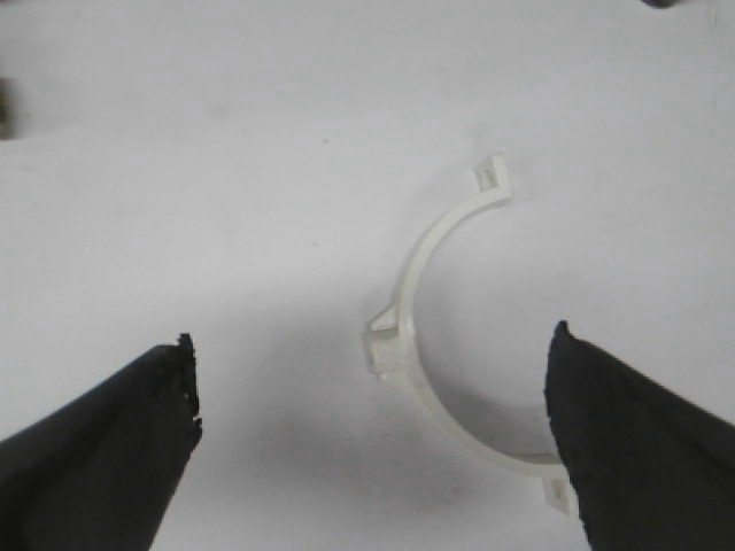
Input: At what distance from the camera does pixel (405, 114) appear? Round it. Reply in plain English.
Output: Approximately 26 cm.
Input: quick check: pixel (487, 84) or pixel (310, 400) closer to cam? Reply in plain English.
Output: Pixel (310, 400) sits closer.
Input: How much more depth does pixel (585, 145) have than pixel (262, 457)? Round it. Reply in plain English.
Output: By about 5 cm.
